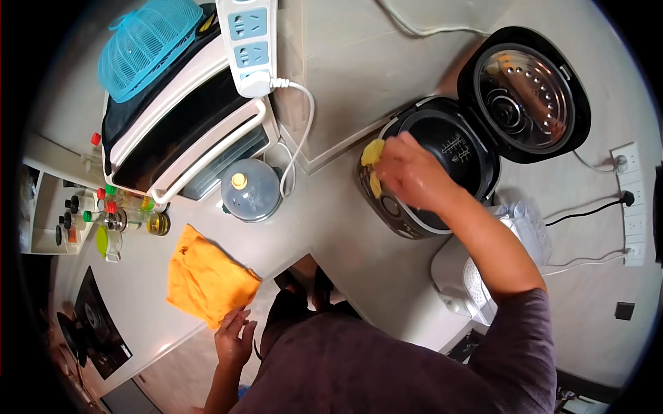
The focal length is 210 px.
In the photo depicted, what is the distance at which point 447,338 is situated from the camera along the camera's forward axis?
1.884ft

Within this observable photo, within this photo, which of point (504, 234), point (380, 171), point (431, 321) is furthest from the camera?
point (431, 321)

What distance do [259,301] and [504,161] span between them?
1491 millimetres

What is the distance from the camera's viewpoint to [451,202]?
0.291 meters

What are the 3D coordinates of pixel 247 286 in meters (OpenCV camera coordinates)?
(-0.246, 0.179, 0.484)

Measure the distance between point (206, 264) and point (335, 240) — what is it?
14.38 inches

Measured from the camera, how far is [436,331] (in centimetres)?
57.1

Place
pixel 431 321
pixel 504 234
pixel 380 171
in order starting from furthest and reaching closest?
pixel 431 321 → pixel 380 171 → pixel 504 234

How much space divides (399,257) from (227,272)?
463 mm

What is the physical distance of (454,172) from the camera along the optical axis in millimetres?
680

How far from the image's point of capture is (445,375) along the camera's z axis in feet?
0.596

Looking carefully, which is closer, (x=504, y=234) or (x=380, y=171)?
(x=504, y=234)

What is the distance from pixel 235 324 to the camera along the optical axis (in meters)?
0.368

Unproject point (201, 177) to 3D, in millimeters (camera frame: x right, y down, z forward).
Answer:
(-368, -100, 456)

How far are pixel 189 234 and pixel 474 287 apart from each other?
29.81 inches

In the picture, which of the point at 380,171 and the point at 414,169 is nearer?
the point at 414,169

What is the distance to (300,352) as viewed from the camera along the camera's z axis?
0.954 ft

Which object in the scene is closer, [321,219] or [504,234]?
[504,234]

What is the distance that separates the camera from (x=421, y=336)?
0.571m

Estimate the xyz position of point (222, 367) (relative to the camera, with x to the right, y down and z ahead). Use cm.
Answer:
(-25.2, 31.6, 30.2)

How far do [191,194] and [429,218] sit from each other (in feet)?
1.883

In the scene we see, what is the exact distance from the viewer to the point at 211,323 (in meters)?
0.465

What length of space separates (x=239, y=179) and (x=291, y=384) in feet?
1.205
